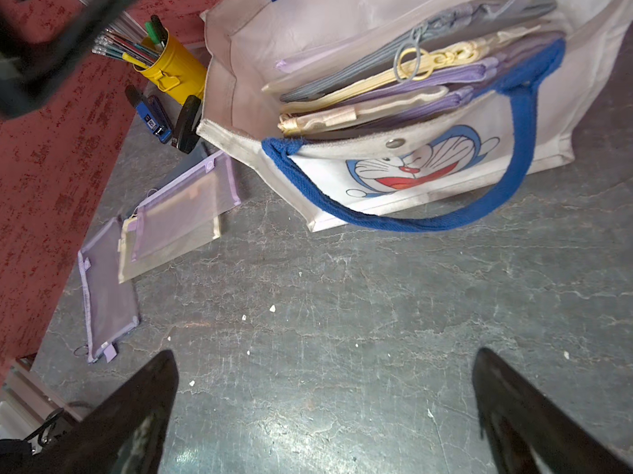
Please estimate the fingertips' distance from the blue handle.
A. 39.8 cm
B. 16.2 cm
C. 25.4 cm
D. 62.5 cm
B
